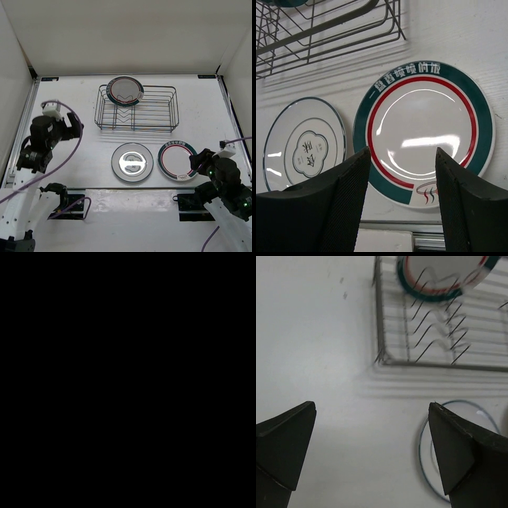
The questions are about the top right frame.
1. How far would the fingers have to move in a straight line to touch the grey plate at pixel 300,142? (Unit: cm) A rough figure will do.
Something like 31 cm.
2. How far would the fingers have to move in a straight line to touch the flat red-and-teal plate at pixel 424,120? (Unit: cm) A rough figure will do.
Something like 15 cm.
